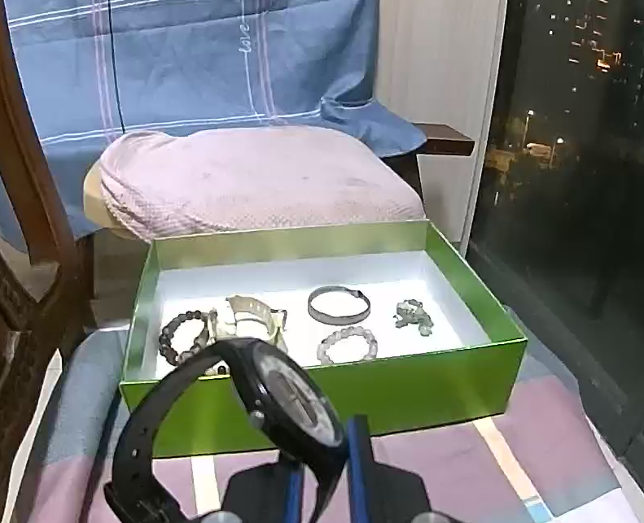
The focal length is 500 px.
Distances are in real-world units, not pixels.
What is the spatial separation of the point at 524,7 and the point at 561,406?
3.602ft

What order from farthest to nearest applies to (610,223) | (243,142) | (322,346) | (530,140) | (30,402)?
(530,140) → (610,223) → (243,142) → (322,346) → (30,402)

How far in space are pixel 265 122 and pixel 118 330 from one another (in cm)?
71.8

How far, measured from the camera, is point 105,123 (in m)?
0.98

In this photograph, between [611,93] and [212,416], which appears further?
[611,93]

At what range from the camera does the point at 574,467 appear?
1.029ft

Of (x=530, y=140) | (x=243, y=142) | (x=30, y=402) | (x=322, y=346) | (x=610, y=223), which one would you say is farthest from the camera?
(x=530, y=140)

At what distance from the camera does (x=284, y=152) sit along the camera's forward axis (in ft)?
2.21

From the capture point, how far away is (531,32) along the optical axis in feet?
3.55

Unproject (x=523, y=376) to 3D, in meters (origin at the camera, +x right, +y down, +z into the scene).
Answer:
(0.172, 0.096, 0.394)

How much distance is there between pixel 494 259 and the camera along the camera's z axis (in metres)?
1.38

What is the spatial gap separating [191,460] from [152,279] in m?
0.18

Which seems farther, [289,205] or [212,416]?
[289,205]

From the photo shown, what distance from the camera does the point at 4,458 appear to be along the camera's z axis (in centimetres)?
21.8

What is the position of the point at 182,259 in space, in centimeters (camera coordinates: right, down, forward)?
(-13.4, -0.4, 47.0)

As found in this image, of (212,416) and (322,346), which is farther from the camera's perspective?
(322,346)

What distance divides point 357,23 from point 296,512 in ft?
3.64

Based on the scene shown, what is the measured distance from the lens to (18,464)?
0.27 metres

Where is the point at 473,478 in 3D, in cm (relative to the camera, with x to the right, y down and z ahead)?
(10.5, 14.8, 31.1)

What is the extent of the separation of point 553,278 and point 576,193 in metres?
0.22

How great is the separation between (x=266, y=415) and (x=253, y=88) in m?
1.03

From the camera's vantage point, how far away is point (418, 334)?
1.478 feet

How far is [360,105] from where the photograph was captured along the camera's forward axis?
3.610 feet
